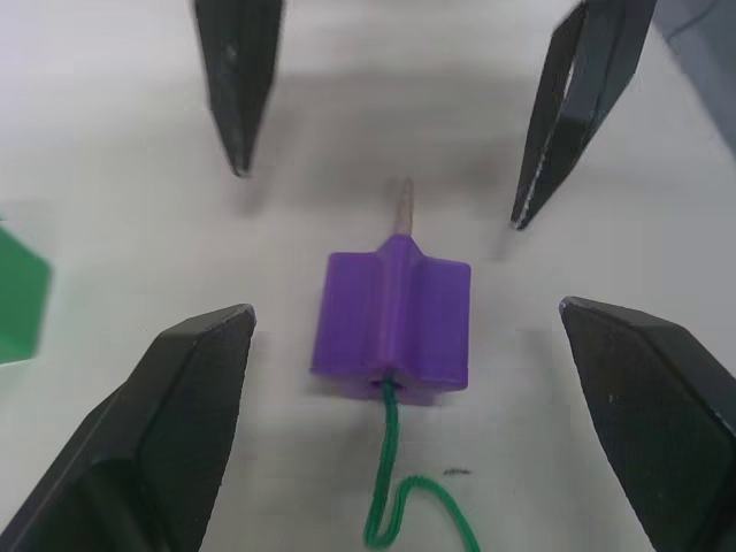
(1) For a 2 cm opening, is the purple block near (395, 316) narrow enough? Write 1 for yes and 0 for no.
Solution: 0
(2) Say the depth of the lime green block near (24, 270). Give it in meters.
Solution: 0.113 m
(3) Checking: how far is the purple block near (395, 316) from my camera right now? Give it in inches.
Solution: 3.5 in
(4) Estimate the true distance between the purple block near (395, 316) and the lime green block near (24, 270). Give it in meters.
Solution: 0.096 m
